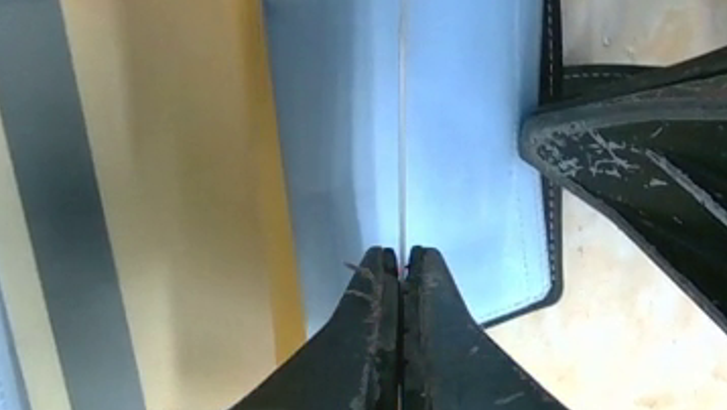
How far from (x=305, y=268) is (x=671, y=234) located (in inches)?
3.16

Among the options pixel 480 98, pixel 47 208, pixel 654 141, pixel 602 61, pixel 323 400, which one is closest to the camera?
pixel 323 400

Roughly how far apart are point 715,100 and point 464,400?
0.10m

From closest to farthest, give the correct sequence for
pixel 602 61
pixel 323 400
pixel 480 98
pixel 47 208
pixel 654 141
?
pixel 323 400 < pixel 47 208 < pixel 654 141 < pixel 480 98 < pixel 602 61

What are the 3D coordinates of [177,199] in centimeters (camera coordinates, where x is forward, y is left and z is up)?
(16.7, 3.5, 0.1)

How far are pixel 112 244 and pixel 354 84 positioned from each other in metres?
0.06

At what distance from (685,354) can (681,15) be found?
10.9cm

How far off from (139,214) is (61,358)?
1.20 inches

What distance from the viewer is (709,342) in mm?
284

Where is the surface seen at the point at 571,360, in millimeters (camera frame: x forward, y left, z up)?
(248, -59, -44)

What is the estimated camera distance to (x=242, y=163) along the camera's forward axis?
6.82 inches

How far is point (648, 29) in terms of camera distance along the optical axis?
238 mm

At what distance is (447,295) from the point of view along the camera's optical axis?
0.400 ft

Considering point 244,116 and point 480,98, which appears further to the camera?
point 480,98

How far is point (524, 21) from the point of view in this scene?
203 mm

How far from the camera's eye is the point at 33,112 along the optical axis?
150 millimetres

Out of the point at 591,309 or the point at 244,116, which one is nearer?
the point at 244,116

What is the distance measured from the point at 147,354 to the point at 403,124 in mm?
72

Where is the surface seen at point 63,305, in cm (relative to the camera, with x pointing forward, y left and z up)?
(16.3, 5.4, -1.8)

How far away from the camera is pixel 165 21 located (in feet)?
0.52

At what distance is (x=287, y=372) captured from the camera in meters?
0.09

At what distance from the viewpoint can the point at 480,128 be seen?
20.4 centimetres

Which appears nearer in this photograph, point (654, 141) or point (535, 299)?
point (654, 141)
